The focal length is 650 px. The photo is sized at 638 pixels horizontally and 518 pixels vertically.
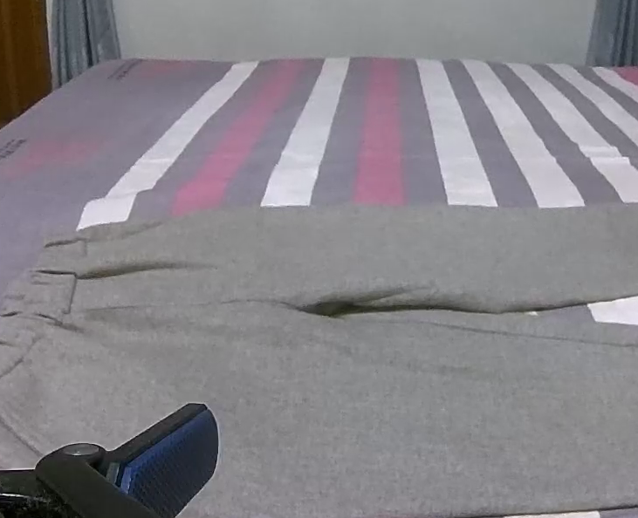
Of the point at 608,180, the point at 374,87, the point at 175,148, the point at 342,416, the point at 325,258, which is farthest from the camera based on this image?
the point at 374,87

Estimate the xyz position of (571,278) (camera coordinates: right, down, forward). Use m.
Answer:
(0.216, 0.017, 0.530)

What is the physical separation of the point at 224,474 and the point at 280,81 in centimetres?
97.7

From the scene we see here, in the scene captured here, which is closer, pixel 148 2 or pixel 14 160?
pixel 14 160

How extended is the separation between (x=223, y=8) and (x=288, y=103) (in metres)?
1.130

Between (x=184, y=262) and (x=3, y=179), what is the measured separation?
385 millimetres

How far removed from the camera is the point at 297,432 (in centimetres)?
38.5

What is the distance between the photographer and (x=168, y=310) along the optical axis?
50.7 centimetres

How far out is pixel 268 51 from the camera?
2.074 m

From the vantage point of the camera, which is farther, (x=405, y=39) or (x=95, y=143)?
(x=405, y=39)

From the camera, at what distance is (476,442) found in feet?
1.218

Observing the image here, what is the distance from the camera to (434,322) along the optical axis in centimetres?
48.3

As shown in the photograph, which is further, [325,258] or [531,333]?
[325,258]

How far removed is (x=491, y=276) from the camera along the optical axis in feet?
1.779

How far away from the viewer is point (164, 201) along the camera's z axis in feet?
2.335

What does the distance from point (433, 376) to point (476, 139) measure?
52.8 centimetres

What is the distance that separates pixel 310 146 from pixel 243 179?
0.458ft

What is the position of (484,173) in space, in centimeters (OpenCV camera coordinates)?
(19.8, -10.4, 76.2)

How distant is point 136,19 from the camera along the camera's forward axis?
2.040m

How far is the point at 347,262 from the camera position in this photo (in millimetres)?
575

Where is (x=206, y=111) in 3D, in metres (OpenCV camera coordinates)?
(-0.189, -0.239, 1.039)

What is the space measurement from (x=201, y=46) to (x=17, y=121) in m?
1.143

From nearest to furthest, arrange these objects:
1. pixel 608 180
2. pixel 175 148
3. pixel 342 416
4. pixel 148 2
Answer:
pixel 342 416, pixel 608 180, pixel 175 148, pixel 148 2
